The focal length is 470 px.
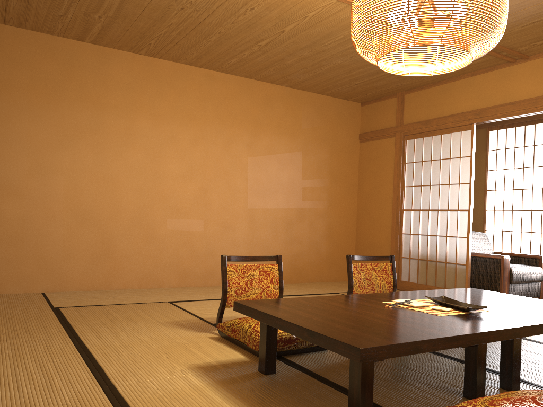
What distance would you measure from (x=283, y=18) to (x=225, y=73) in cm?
169

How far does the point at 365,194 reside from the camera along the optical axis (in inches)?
254

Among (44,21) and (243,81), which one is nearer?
(44,21)

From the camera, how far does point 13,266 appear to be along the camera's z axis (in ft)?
14.5

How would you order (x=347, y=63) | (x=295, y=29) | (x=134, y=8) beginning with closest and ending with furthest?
(x=134, y=8)
(x=295, y=29)
(x=347, y=63)

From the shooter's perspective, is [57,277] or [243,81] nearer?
[57,277]

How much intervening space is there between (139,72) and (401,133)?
10.6ft

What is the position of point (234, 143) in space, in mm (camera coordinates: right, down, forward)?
(-439, -829, 5598)

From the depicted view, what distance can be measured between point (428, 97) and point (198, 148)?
2.79 metres

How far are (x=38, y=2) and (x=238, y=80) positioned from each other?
2.33 m

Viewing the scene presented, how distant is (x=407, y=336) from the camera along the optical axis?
187 centimetres

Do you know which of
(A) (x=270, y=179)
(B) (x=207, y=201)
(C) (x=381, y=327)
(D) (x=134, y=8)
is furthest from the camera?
(A) (x=270, y=179)

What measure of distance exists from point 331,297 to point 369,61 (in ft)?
4.57

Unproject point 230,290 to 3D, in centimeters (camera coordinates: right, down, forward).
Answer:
(-27, 53, 318)

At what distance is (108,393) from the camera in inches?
81.5

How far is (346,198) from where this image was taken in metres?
6.49

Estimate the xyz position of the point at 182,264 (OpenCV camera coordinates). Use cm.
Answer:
(-100, 58, 527)

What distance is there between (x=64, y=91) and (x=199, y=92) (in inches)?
56.3

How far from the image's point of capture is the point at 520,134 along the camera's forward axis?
34.9 feet

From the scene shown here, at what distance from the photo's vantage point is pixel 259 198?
578 cm

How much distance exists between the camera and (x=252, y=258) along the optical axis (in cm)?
334

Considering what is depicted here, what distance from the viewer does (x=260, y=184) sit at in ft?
19.0

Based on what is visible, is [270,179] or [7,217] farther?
[270,179]
